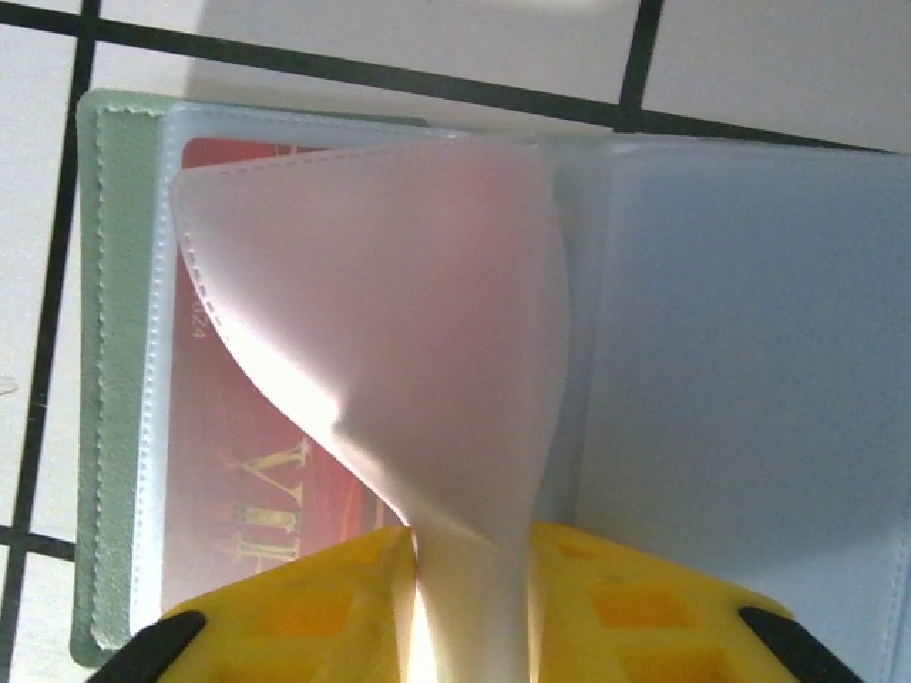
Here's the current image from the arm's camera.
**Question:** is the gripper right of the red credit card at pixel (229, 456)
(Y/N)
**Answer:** Y

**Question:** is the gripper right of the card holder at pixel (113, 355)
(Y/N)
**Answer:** Y

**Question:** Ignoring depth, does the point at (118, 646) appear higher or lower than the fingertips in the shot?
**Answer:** Lower

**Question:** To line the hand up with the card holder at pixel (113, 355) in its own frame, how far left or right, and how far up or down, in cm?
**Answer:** Left 6.7cm, then up 2.4cm

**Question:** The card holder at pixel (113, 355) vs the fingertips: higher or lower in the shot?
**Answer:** Higher

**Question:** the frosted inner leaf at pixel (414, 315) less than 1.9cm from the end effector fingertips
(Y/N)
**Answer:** N

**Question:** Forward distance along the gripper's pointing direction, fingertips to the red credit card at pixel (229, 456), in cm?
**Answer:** Approx. 1.4cm

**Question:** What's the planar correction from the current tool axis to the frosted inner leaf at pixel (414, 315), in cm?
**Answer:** Left 0.9cm, then up 3.6cm

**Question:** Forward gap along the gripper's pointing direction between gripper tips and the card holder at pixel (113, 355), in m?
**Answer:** Approx. 0.026m

